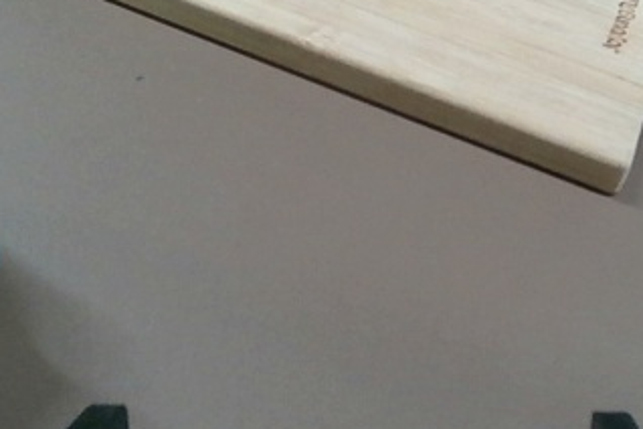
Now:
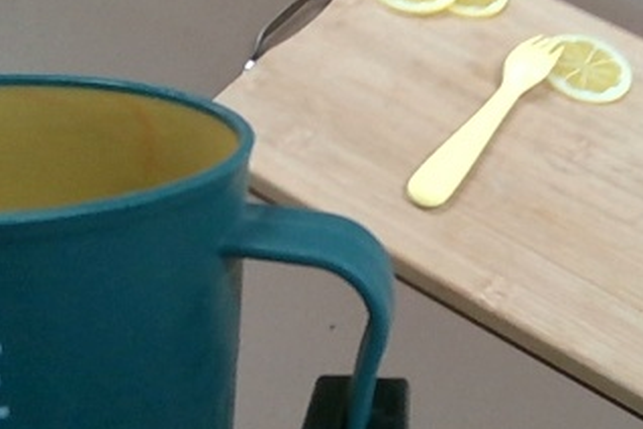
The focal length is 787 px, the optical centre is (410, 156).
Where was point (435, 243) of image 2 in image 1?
[256, 1]
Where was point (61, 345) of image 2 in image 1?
out of view
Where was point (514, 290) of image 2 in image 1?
[343, 36]
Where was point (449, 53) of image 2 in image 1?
out of view
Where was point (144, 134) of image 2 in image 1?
out of view
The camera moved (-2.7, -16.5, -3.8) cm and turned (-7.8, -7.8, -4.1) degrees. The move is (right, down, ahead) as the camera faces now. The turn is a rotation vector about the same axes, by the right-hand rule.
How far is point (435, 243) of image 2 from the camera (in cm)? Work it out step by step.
Match in image 1: (256, 1)
Lens distortion: small
Without the rotation = (256, 1) rotated by (7.8, 7.8, 4.1) degrees = (377, -118)
Shift in y = -118 - 243 = -361 px
Pixels from centre = -118 - 156 = -274 px
Depth = (focal length * move down - pixels from centre * move ahead) / shift = (787 * (-16.5) - (-274) * (-3.8)) / (-361) = (-12985.5 - 1041.2) / (-361) = -14026.7 / (-361) = 38.9 cm
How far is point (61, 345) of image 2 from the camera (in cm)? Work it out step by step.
Match in image 1: out of view, so can't triangulate
Estimated depth ~ 9.7 cm
